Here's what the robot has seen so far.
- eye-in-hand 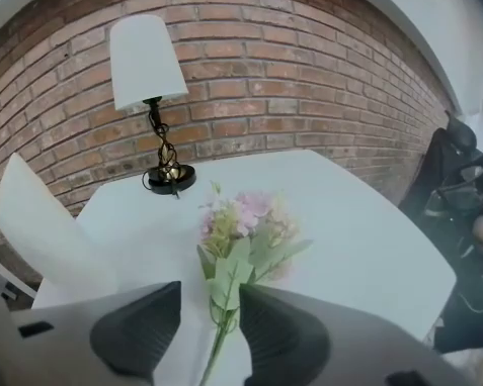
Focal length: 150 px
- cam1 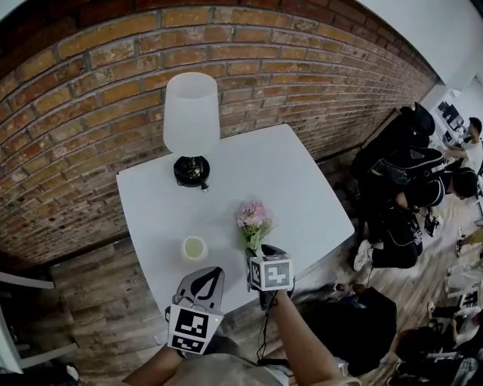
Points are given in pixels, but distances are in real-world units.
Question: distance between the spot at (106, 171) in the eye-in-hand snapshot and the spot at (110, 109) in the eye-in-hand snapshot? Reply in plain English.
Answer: A straight line from the spot at (106, 171) in the eye-in-hand snapshot to the spot at (110, 109) in the eye-in-hand snapshot would be 20.3 centimetres long.

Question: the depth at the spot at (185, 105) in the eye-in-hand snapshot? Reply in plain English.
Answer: The z-distance from the camera to the spot at (185, 105) in the eye-in-hand snapshot is 39.8 centimetres.

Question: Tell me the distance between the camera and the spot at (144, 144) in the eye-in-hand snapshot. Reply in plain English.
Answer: Looking through the camera, the spot at (144, 144) in the eye-in-hand snapshot is about 40.7 centimetres away.

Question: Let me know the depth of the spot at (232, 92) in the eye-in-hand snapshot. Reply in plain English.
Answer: The camera sees the spot at (232, 92) in the eye-in-hand snapshot at a depth of 42.0 centimetres.

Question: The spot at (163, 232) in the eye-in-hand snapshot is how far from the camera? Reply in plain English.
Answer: Judging by eye, the spot at (163, 232) in the eye-in-hand snapshot is 24.8 centimetres from the camera.

